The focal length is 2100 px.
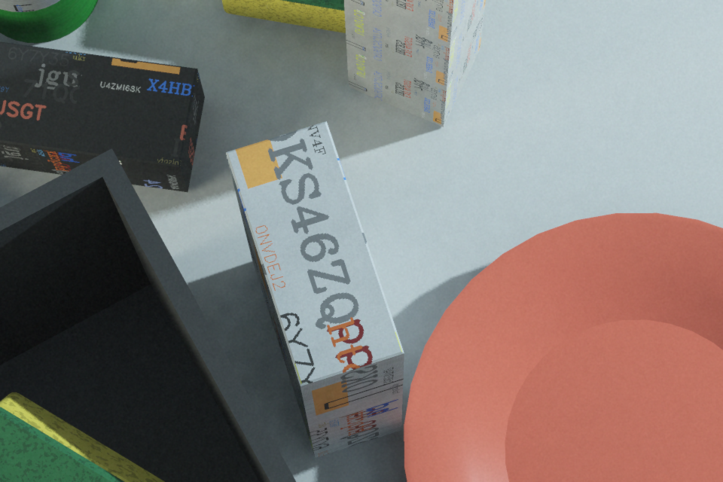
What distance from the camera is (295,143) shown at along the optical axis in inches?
31.48

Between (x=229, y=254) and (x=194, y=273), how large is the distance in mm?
18

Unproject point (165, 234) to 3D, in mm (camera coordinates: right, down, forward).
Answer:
(-90, -3, 961)

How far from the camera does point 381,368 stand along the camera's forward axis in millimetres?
792

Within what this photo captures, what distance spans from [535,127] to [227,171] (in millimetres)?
144

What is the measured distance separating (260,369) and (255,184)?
0.169 m

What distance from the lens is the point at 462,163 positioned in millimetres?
968

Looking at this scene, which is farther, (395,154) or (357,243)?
(395,154)

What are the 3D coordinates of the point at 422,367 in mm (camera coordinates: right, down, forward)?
(27, 55, 921)

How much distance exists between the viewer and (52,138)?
36.67 inches

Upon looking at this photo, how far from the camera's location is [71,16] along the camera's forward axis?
0.973 m

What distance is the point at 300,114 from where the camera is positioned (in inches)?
38.41

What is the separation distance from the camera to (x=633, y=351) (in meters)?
0.940

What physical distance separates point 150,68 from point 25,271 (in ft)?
0.449

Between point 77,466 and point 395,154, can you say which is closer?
point 77,466

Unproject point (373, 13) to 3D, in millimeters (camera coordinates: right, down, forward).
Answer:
(5, -95, 872)

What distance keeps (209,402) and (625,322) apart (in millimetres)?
190

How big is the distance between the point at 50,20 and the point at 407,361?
0.741ft

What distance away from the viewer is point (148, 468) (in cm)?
93.0

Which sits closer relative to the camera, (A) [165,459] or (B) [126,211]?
(B) [126,211]

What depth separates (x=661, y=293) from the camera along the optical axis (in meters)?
0.942
